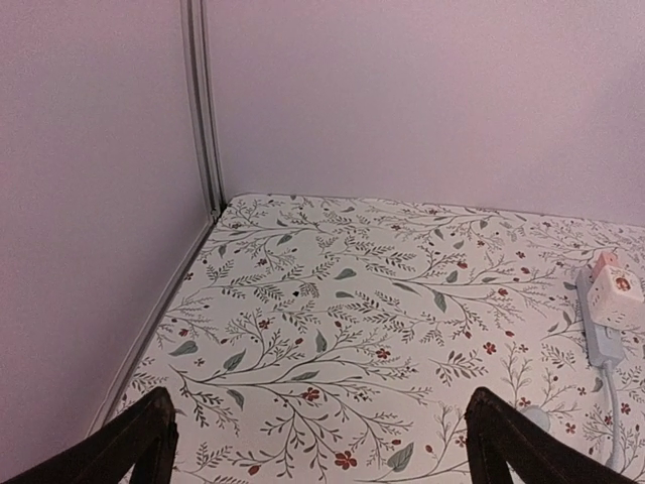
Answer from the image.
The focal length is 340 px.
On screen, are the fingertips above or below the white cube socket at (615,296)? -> In the camera image, the fingertips are below the white cube socket at (615,296).
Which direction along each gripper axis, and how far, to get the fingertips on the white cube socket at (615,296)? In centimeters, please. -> It's 34.7 cm to the right, 10.2 cm down and 17.9 cm forward in the gripper's frame.
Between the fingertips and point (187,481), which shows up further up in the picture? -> In the picture, the fingertips appear further up.
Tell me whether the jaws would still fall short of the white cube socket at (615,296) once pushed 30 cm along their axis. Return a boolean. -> false
